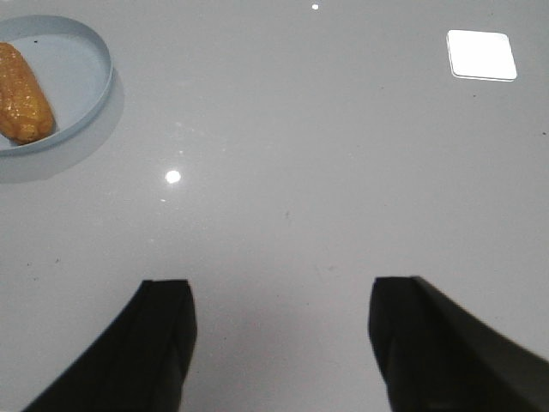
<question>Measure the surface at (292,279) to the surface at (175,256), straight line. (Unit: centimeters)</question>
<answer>Just about 10.1cm.</answer>
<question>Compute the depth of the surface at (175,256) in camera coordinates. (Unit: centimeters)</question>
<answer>Looks like 36.2cm.</answer>
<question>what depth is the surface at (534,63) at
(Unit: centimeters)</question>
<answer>Estimated at 48.3cm.</answer>
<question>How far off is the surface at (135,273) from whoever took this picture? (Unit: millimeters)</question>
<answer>The camera is 354mm from the surface at (135,273).</answer>
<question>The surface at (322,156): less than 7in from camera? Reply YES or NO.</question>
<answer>NO</answer>
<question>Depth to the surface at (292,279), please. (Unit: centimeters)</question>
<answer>It's 35.4cm away.</answer>
